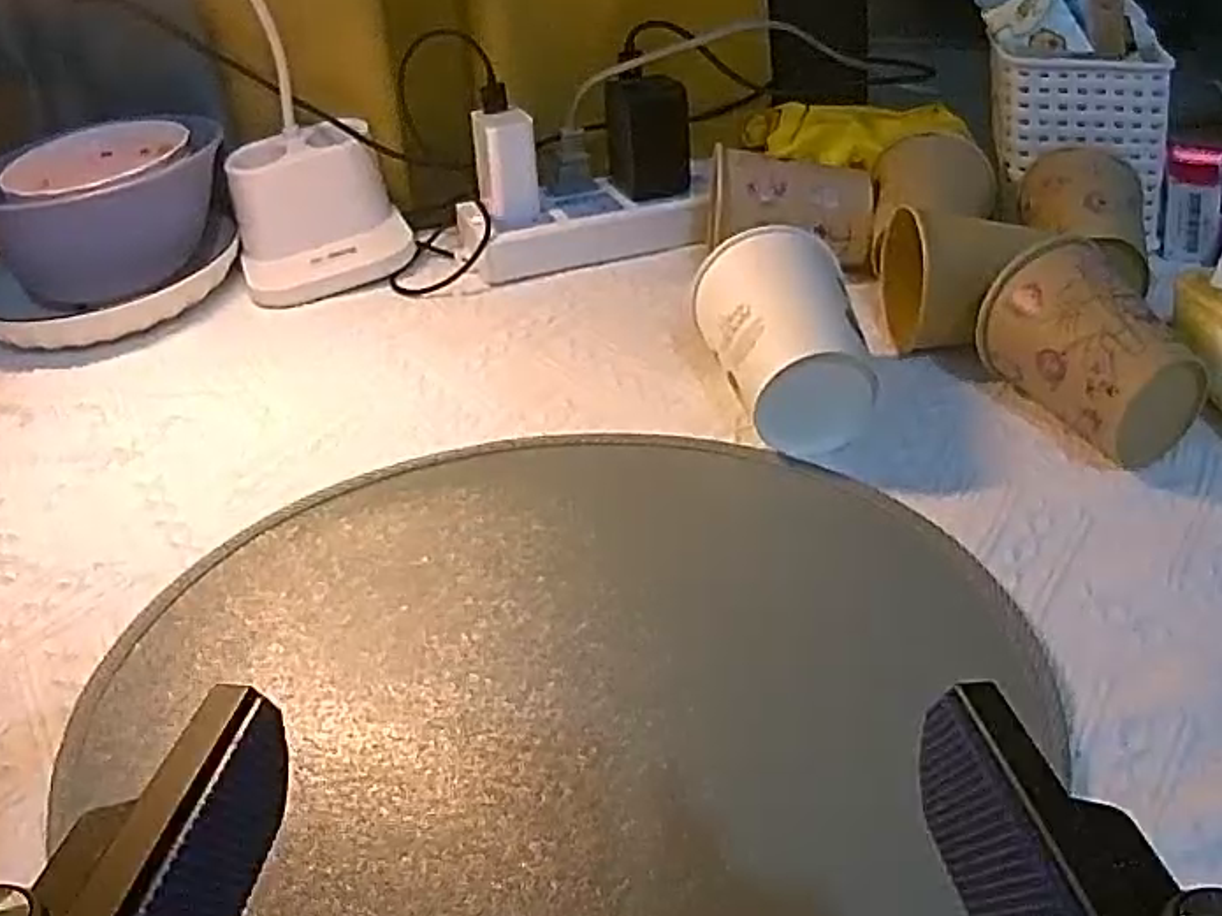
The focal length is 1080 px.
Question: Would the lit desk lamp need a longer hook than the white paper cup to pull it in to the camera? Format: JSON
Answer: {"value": "yes"}

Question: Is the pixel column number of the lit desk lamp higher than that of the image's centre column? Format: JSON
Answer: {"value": "no"}

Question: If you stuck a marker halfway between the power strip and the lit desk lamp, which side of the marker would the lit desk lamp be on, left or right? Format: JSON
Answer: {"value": "left"}

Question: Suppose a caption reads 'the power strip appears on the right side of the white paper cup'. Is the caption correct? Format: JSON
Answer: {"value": "no"}

